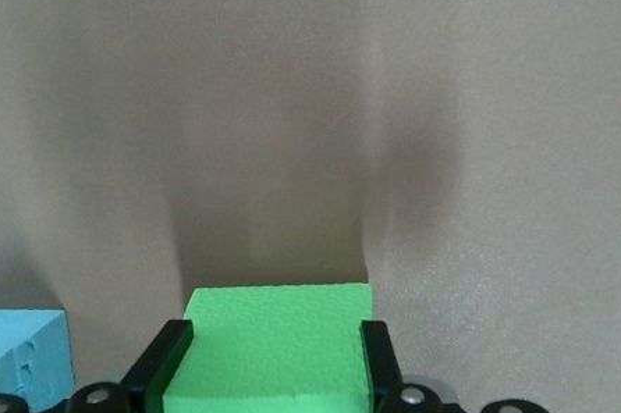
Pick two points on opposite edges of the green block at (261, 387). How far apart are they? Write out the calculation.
Real size ≈ 4.8 cm
Endpoints: (169, 387), (368, 387)
Apparent size = 368 − 169 = 199 px
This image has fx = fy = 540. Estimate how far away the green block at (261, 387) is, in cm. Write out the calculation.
Distance = focal length × real size / apparent size = 540 × 4.8 / 199 = 13.0 cm
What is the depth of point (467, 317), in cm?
18.4
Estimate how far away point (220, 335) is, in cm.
15.2
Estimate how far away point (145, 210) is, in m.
0.19
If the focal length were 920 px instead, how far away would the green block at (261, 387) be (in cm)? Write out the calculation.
Distance = focal length × real size / apparent size = 920 × 4.8 / 199 = 22.2 cm
